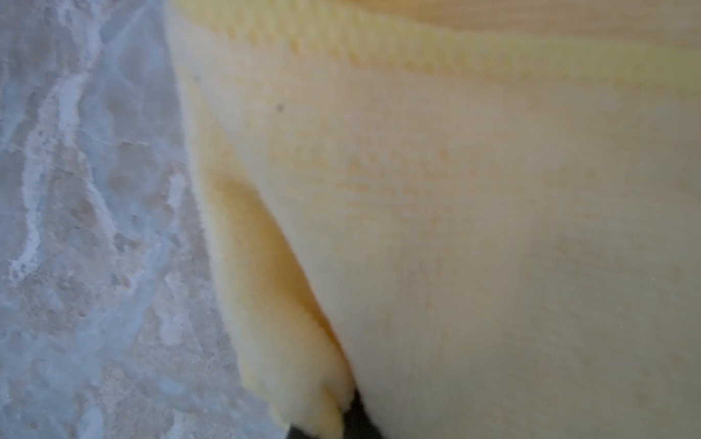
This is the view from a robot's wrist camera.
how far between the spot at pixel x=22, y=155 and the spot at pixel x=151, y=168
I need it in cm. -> Somewhere around 5.3 cm.
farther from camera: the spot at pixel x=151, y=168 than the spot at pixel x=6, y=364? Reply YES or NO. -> NO
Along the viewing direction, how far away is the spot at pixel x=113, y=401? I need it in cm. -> Somewhere near 14.8 cm.
